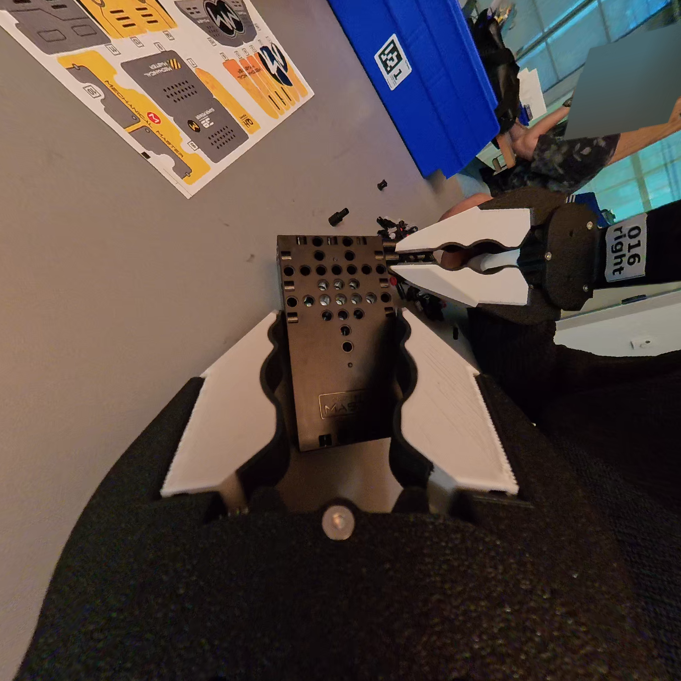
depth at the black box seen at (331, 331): 13.7 cm
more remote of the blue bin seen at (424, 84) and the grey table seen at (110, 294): the blue bin
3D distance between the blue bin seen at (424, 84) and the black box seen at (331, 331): 38.3 cm
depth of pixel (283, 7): 25.2 cm
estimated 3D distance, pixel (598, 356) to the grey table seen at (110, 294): 47.4 cm
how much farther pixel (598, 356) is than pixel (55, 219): 25.3 cm
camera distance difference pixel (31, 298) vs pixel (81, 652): 5.1 cm
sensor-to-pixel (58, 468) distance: 8.4 cm
